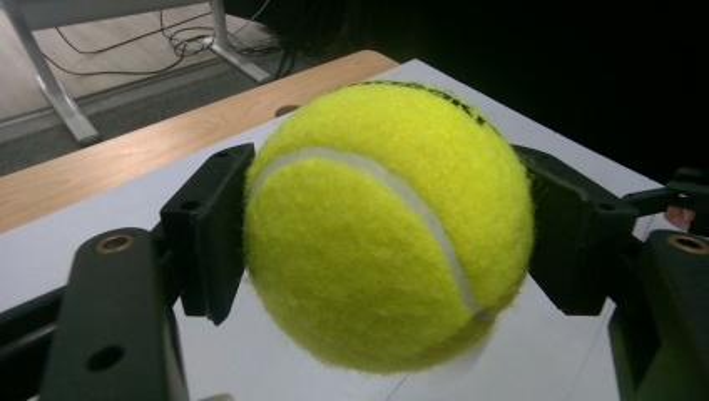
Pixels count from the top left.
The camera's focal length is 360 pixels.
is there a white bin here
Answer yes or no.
no
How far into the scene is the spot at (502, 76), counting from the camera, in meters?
1.18 metres
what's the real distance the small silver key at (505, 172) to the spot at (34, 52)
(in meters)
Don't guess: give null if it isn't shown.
null
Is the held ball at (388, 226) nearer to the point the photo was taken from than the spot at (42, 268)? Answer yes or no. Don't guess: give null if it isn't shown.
yes
